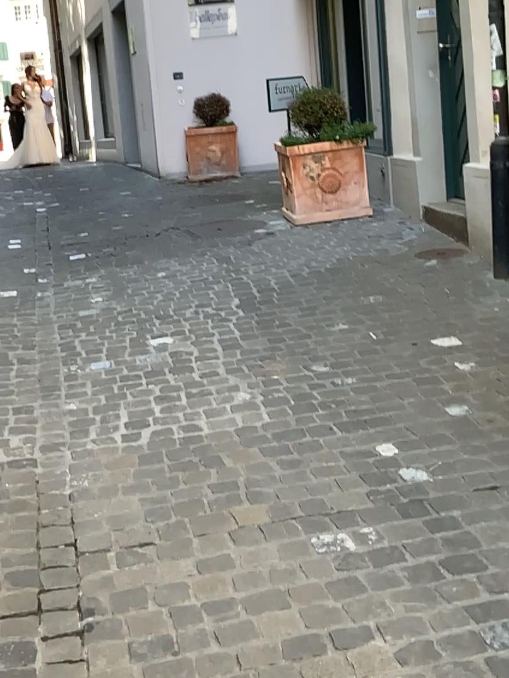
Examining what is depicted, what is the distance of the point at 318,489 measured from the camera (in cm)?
306

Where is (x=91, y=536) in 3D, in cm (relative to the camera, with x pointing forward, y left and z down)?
(289, 46, 56)

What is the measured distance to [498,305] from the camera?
4.71m

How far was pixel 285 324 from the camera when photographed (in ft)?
15.5

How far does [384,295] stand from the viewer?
505cm

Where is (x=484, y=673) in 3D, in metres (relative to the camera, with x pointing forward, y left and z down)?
(2.19, -0.47, 0.69)

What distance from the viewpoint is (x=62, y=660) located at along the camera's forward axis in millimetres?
2346

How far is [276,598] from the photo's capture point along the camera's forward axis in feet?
8.27

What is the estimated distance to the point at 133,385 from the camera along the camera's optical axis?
4.06 metres

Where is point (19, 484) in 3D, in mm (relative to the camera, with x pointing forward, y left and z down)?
(3244, 753, 468)

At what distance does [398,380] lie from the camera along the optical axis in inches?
153

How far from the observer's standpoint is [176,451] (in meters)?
3.41
